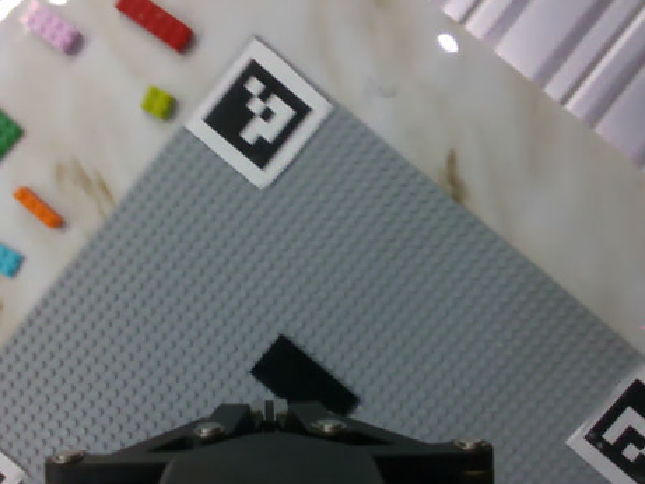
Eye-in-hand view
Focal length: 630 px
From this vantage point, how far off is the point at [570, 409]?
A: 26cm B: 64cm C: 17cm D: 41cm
D
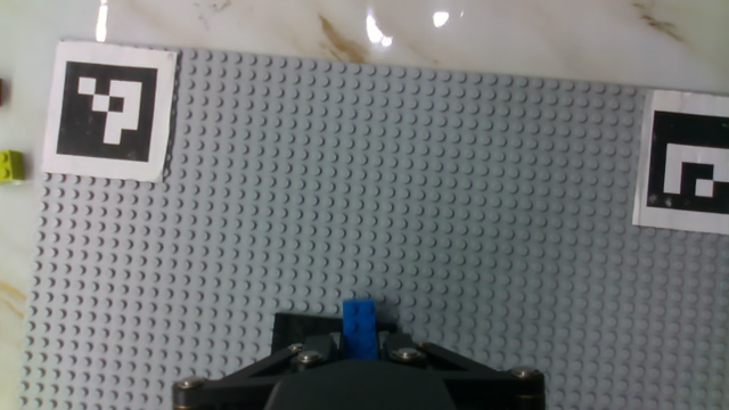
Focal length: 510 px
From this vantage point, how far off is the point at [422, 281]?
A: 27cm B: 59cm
A
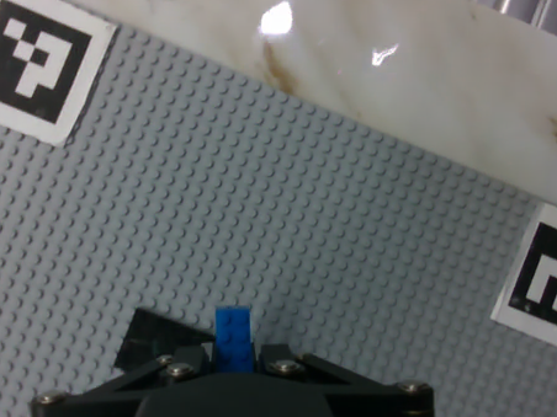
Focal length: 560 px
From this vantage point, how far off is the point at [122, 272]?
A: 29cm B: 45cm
A
